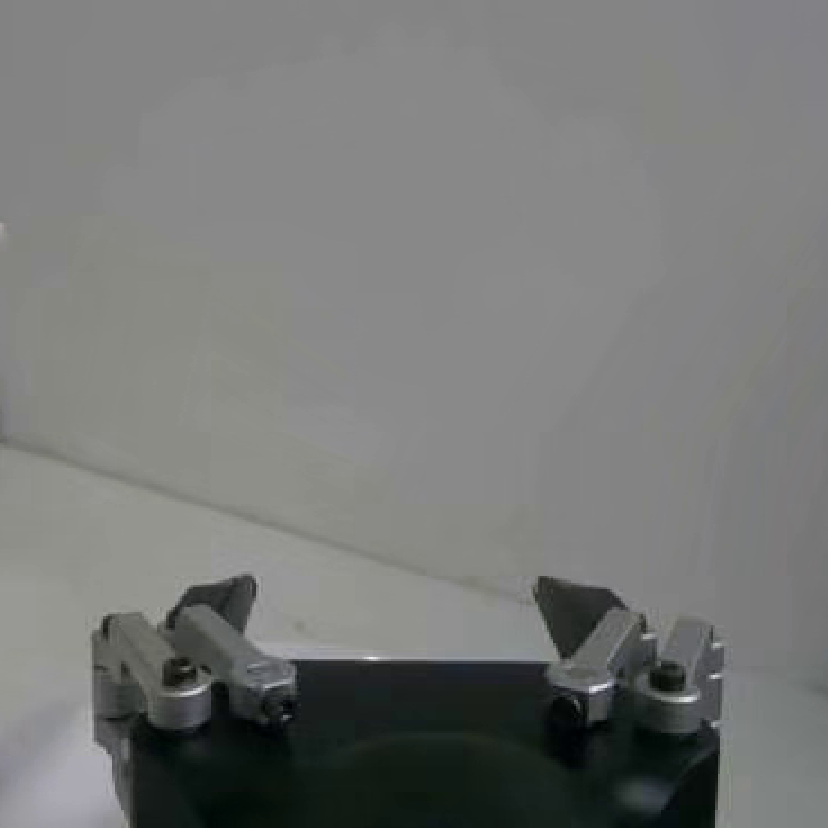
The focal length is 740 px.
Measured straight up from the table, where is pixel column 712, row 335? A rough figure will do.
approximately 21cm
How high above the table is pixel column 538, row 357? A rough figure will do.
approximately 17cm
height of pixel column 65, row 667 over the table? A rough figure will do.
approximately 0cm
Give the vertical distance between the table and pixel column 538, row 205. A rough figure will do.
approximately 26cm
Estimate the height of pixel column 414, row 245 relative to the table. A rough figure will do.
approximately 22cm
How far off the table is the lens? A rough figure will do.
approximately 22cm
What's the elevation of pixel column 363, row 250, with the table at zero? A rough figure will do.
approximately 21cm
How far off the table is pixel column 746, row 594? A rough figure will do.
approximately 5cm
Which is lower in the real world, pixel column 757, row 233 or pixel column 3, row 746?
pixel column 3, row 746
